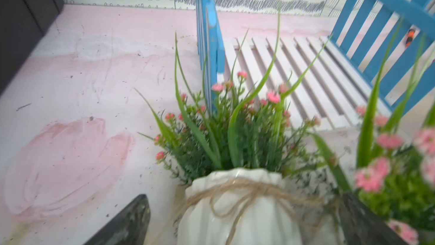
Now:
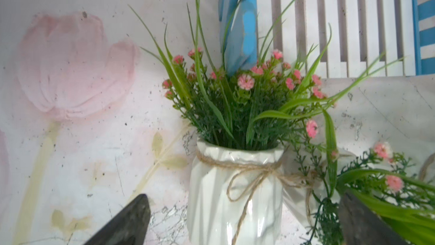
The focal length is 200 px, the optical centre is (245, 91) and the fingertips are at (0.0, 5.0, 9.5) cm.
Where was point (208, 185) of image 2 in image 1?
[194, 220]
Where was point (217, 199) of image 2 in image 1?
[206, 231]
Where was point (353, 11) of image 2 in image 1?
[316, 87]
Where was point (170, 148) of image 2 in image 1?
[158, 240]
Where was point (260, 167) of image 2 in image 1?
[251, 184]
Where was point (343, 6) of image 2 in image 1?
[307, 85]
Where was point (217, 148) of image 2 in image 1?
[203, 178]
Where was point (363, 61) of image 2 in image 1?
[342, 115]
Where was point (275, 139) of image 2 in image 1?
[271, 163]
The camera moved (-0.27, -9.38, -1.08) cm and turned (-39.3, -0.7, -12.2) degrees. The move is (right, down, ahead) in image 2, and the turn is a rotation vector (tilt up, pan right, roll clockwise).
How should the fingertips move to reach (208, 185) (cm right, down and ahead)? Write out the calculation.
In image 1: (194, 220)
Lens distortion: small
Without the rotation = (194, 220) rotated by (39.3, 0.7, 12.2) degrees = (195, 58)
Shift in y = 58 - 185 = -127 px
Pixels from centre = 58 - 91 = -33 px
Depth = (focal length · move down - pixels from centre · move ahead) / shift = (200 · (-9.38) - (-33) · (-1.08)) / (-127) = (-1876 - 35.64) / (-127) = -1911.64 / (-127) = 15.1 cm
Right of the camera ≈ -2.8 cm
Down from the camera ≈ 6.6 cm
From the fingertips = (right, down, depth) - fingertips = (-2.8, 6.6, 15.1) - (0.0, 5.0, 9.5) = (-2.8, 1.6, 5.6) cm
Between the fingers? no
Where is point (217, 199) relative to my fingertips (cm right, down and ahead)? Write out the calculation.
In image 1: (206, 231)
Lens distortion: small
Without the rotation = (206, 231) rotated by (39.3, 0.7, 12.2) degrees = (205, 68)
Shift in y = 68 - 199 = -131 px
Pixels from centre = 68 - 91 = -23 px
Depth = (focal length · move down - pixels from centre · move ahead) / shift = (200 · (-9.38) - (-23) · (-1.08)) / (-131) = (-1876 - 24.84) / (-131) = -1900.84 / (-131) = 14.5 cm
Right of the camera ≈ -2.0 cm
Down from the camera ≈ 7.3 cm
From the fingertips = (right, down, depth) - fingertips = (-2.0, 7.3, 14.5) - (0.0, 5.0, 9.5) = (-2.0, 2.3, 5.0) cm
Between the fingers? no
